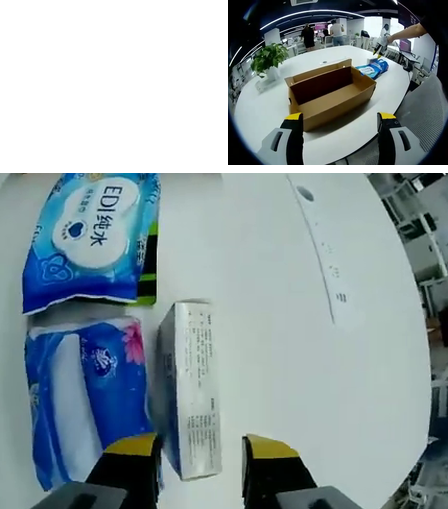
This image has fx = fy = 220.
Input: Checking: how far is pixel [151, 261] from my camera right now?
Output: Approx. 0.182 meters
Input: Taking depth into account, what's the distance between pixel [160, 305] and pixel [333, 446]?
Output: Approx. 0.287 meters
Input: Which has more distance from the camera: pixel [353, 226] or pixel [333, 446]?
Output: Pixel [353, 226]
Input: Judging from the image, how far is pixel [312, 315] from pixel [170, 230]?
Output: Approx. 0.202 meters
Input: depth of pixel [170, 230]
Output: Approx. 0.211 meters
